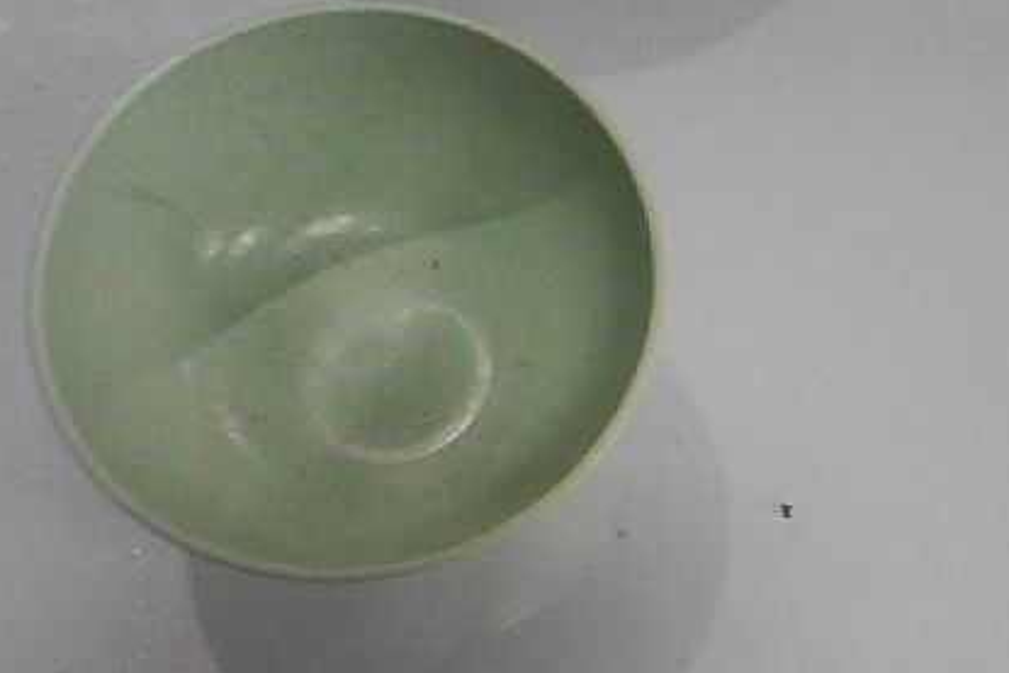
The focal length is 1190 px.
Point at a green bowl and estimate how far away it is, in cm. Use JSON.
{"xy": [346, 273], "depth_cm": 32.9}
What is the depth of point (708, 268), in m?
0.334
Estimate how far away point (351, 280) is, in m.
0.328
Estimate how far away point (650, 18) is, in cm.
35.6
